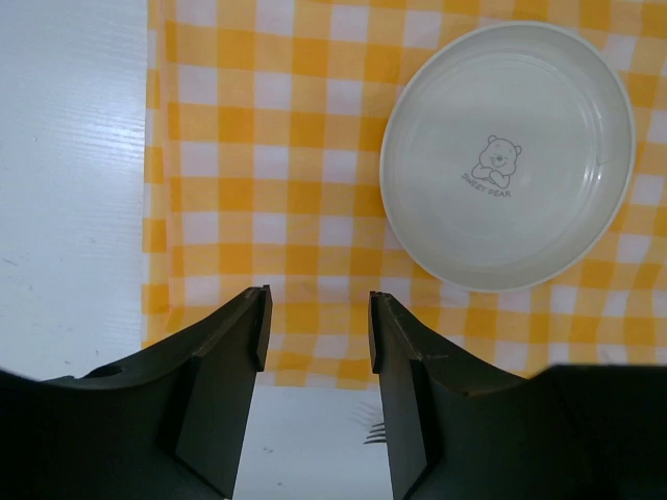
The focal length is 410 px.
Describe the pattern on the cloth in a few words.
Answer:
yellow-orange and white checks
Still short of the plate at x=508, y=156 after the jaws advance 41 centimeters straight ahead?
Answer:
No
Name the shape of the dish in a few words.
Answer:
round, with a raised rim
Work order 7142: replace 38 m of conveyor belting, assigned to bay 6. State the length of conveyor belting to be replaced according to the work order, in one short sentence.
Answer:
The work order calls for 38 m of conveyor belting to be replaced.
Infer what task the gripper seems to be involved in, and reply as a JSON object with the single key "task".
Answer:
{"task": "setting or clearing a table"}
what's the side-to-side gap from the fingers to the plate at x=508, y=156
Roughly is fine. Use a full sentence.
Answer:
Relative to the jaws, the side-to-side position of the plate at x=508, y=156 is 14 centimeters to the right.
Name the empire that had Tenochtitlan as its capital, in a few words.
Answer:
the Aztec Empire
